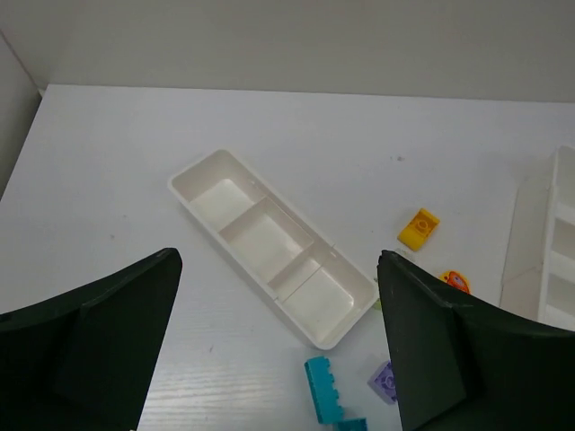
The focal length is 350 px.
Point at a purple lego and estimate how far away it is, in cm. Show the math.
Location: (382, 382)
Edge pixels: (378, 368), (386, 402)
Size in the image = √((386 − 378)² + (402 − 368)²) = 35 px
Real size ≈ 3.5 cm
Depth = focal length × real size ÷ size in the image = 350 × 3.5 ÷ 35 = 35.0 cm
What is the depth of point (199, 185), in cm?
47.0
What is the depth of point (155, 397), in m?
0.369
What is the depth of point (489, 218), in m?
0.520
